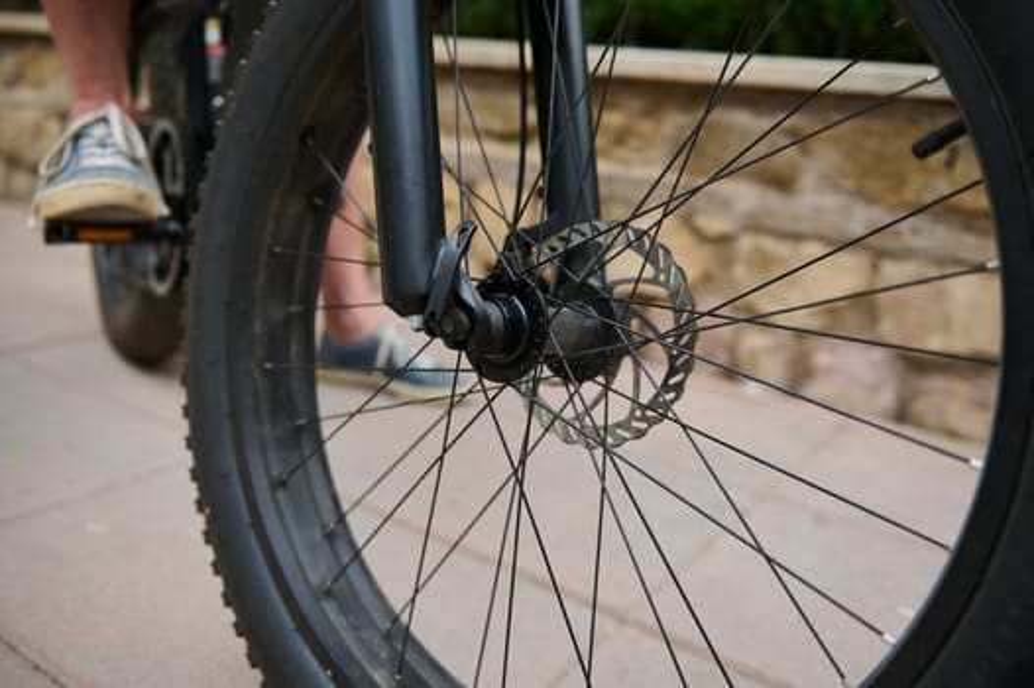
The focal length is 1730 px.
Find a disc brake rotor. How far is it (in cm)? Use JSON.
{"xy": [637, 343], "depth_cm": 124.3}
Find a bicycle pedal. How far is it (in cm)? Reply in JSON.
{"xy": [113, 232], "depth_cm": 177.1}
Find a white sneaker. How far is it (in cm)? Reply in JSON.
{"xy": [99, 173], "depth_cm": 168.1}
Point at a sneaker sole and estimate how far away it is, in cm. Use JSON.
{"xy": [392, 386], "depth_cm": 197.4}
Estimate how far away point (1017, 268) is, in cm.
103.7
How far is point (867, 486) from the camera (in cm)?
177.9
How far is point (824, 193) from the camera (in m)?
1.964
